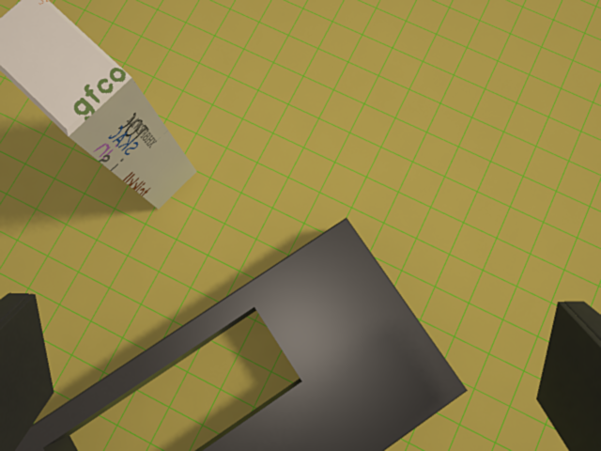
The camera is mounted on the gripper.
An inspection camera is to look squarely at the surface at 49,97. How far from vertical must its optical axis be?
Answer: 0°.
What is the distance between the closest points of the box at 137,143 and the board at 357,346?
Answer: 1.4 inches.
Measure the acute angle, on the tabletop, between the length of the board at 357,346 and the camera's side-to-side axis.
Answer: 34°.
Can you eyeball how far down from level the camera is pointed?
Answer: 79°.
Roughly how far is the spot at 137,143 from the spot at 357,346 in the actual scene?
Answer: 2.9 inches.
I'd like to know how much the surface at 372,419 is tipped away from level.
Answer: 0°.
